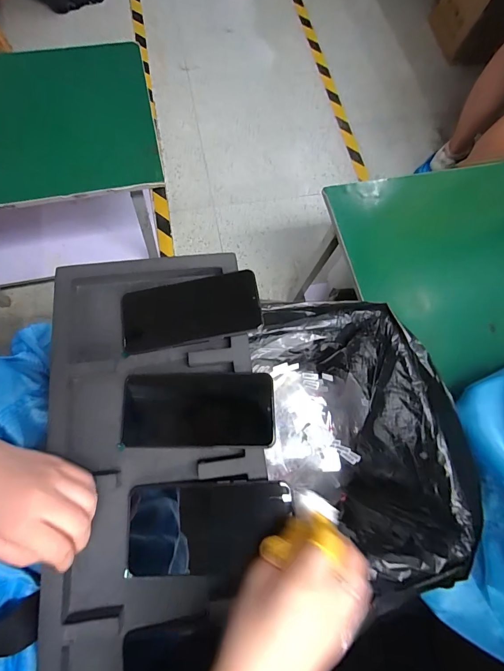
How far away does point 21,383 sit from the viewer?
16.99 inches

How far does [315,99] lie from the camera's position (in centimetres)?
137.6

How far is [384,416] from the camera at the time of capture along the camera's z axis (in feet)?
1.869

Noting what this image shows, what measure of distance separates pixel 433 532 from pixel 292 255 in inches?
35.21

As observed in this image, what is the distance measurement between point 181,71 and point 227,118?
0.326m

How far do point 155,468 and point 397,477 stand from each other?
370mm

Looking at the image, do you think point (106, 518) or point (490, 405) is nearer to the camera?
point (106, 518)

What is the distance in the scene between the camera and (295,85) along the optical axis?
138.3cm

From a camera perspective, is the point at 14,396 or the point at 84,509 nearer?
the point at 84,509

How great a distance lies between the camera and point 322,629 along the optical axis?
0.888 feet

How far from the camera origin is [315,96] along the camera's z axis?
1.388 metres

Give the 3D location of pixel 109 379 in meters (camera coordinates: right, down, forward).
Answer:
(-0.167, 0.048, 0.402)

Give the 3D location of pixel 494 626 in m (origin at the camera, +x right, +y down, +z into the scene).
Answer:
(0.306, 0.367, 0.527)

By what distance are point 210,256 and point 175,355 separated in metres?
0.128

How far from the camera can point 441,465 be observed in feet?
1.554

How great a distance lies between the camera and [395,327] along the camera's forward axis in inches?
19.92

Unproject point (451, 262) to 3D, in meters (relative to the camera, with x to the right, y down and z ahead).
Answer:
(0.611, -0.238, 1.129)

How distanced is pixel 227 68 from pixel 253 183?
0.590 metres

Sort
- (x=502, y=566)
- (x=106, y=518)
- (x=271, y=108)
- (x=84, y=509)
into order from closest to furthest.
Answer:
(x=84, y=509) < (x=106, y=518) < (x=502, y=566) < (x=271, y=108)

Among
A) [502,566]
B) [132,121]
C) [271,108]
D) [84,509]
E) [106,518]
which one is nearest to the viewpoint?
[84,509]

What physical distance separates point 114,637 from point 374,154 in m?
1.533

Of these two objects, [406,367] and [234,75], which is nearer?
[406,367]

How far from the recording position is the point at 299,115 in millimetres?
1337
